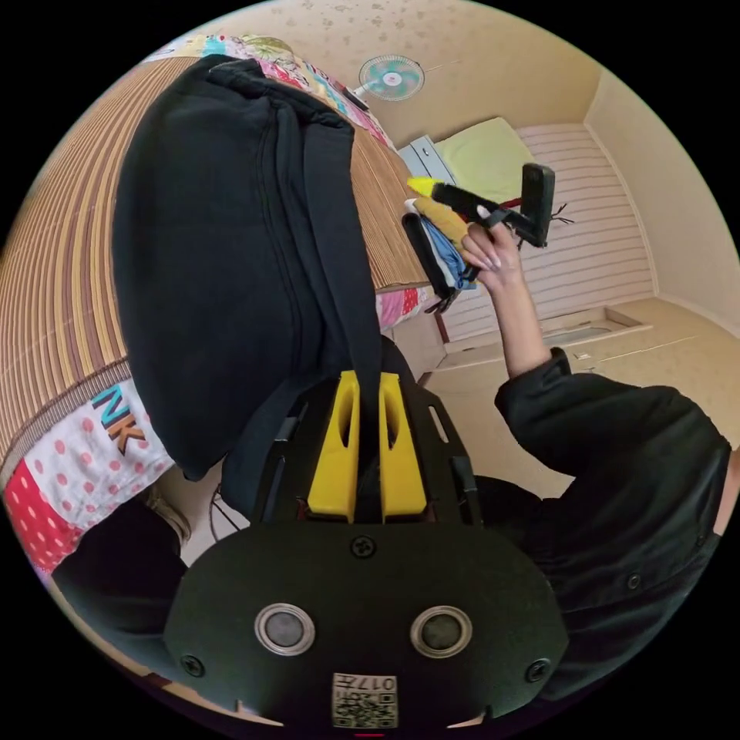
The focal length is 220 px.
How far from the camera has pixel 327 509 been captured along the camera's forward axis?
0.198 ft

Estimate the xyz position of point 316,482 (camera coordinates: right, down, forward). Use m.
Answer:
(-0.019, 0.035, 0.067)

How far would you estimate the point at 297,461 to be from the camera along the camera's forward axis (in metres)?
0.073

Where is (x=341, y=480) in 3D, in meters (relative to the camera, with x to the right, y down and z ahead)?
(-0.010, 0.034, 0.069)

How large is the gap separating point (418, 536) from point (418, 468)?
0.029m

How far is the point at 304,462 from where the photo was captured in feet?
0.239

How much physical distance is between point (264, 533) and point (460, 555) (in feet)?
0.172

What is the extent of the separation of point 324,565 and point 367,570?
10 mm

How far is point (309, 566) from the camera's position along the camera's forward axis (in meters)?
0.041

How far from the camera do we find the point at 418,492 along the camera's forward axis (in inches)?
2.58

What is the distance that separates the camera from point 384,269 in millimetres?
363

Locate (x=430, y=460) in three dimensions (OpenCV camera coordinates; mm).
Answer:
(21, 30, 75)

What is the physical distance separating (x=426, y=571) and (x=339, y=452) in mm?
49

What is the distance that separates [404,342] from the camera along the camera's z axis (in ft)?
5.783

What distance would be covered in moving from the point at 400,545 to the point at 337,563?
0.055 ft

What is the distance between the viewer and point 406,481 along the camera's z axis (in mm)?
69

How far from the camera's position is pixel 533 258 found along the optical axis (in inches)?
64.86
